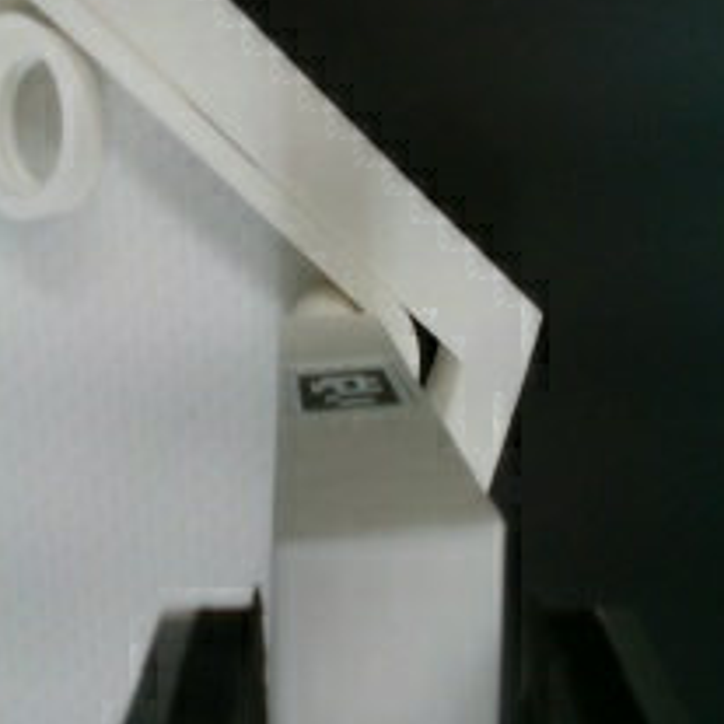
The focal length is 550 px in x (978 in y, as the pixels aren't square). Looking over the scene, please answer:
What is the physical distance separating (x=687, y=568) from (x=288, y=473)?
19.6cm

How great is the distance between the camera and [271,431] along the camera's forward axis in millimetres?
196

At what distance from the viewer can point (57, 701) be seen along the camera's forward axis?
0.199 metres

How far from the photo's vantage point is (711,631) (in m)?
0.227

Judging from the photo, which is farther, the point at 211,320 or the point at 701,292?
the point at 701,292

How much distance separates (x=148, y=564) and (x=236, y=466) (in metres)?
0.037

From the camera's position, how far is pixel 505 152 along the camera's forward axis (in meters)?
0.198

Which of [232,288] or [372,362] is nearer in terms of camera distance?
[372,362]

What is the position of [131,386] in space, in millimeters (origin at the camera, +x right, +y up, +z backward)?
(-79, -5, -190)

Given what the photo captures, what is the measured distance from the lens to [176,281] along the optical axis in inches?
7.40

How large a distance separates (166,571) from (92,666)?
0.033 m

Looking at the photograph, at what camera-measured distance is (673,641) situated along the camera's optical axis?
0.738ft

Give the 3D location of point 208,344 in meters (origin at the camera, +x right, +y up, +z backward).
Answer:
(-0.053, 0.003, -0.191)

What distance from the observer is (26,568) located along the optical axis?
0.633 feet

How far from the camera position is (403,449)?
0.099 meters

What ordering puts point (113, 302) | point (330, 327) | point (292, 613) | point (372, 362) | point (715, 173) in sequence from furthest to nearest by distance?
point (715, 173)
point (113, 302)
point (330, 327)
point (372, 362)
point (292, 613)

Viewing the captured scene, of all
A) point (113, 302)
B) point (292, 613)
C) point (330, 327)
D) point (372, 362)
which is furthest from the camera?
point (113, 302)

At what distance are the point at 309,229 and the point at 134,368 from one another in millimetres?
70

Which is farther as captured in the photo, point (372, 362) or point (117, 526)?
point (117, 526)

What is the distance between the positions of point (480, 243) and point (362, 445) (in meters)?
0.113

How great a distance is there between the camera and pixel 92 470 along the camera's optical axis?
0.192 meters

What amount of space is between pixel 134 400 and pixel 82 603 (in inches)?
1.81

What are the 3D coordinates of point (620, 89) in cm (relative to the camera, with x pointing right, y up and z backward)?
(9.3, 5.5, -20.0)
